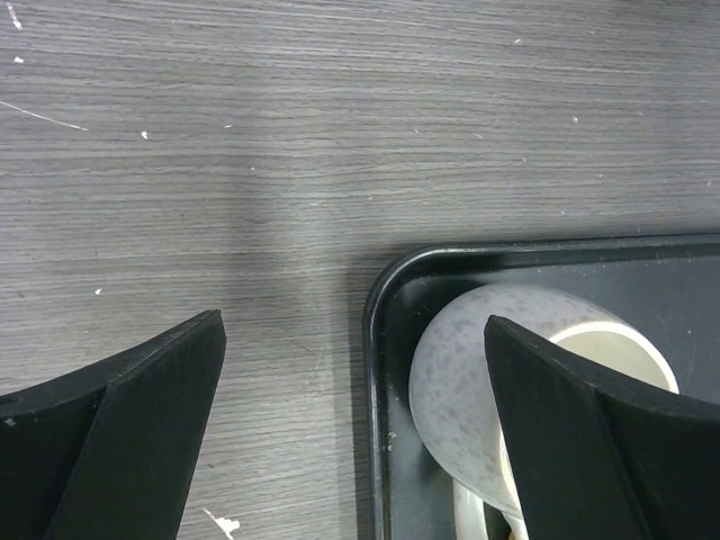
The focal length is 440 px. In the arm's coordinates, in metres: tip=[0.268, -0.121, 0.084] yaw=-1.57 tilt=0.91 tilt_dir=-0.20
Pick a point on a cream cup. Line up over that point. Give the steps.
Cream cup: at (461, 371)
Spot straight below the gripper: (320, 305)
Error right in the picture ≈ 0.043 m
Error up in the picture ≈ -0.019 m
Picture right, in the arm's axes = (cos(yaw), sin(yaw)) = (cos(-1.57), sin(-1.57)) = (0.001, -1.000)
Picture up, in the arm's axes = (-sin(yaw), cos(yaw)) = (1.000, 0.001)
Move = error right × picture right + error up × picture up = 0.043 × (0.001, -1.000) + (-0.019) × (1.000, 0.001) = (-0.019, -0.043) m
New position = tip + move = (0.268, -0.121) + (-0.019, -0.043) = (0.249, -0.164) m
Length of the move = √((-0.019)² + (-0.043)²) = 0.047 m
Already lined up (within 0.02 m)? 0.047 ≥ 0.02, so no
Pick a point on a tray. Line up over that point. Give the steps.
Tray: at (371, 339)
Spot straight below the gripper: (320, 305)
Error right in the picture ≈ 0.020 m
Error up in the picture ≈ -0.013 m
Picture right, in the arm's axes = (cos(yaw), sin(yaw)) = (cos(-1.57), sin(-1.57)) = (0.001, -1.000)
Picture up, in the arm's axes = (-sin(yaw), cos(yaw)) = (1.000, 0.001)
Move = error right × picture right + error up × picture up = 0.020 × (0.001, -1.000) + (-0.013) × (1.000, 0.001) = (-0.013, -0.020) m
New position = tip + move = (0.268, -0.121) + (-0.013, -0.020) = (0.255, -0.141) m
Length of the move = √((-0.013)² + (-0.020)²) = 0.024 m
Already lined up (within 0.02 m)? 0.024 ≥ 0.02, so no
